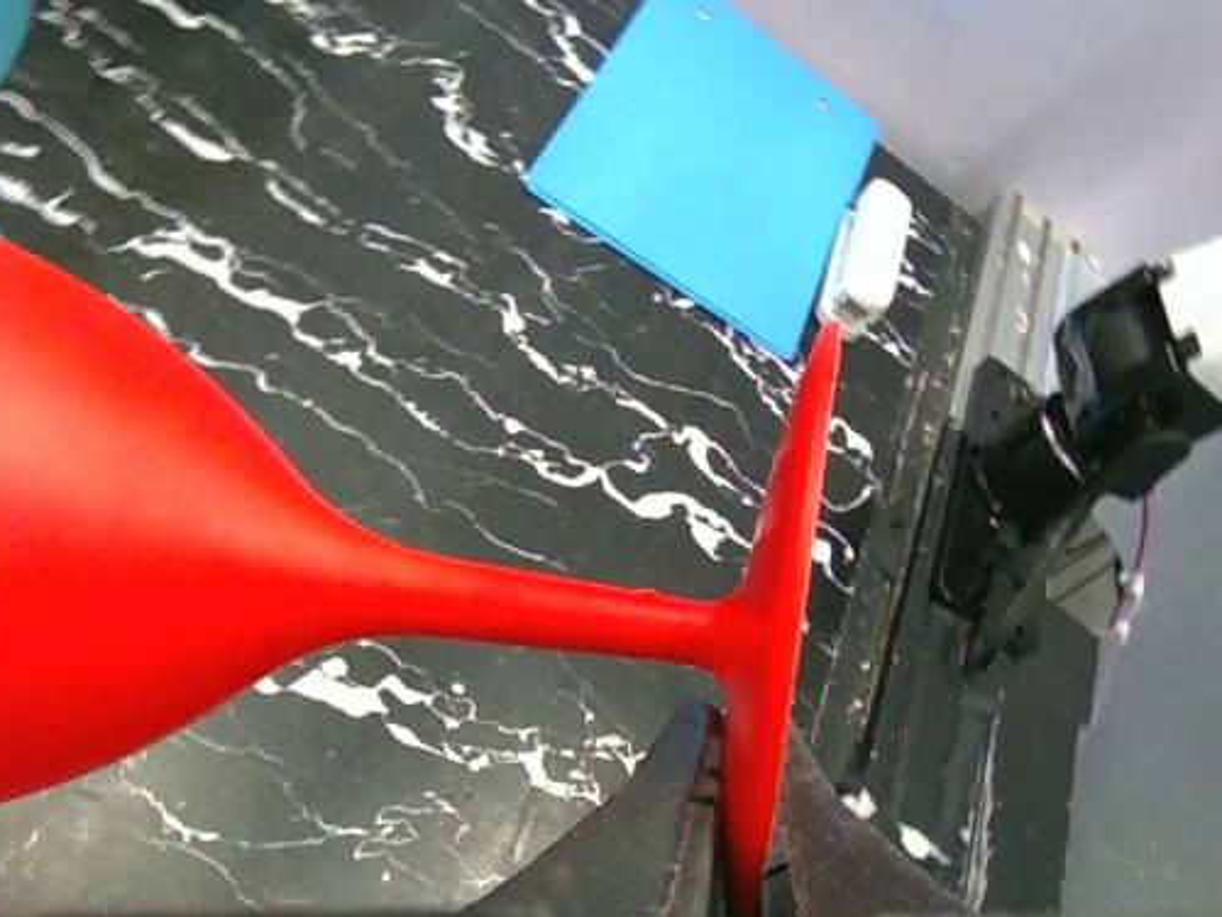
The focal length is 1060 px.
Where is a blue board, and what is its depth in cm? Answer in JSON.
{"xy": [709, 147], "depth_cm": 59.3}
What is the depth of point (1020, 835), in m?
0.501
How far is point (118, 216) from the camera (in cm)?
39.0
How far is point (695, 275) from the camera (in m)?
0.547
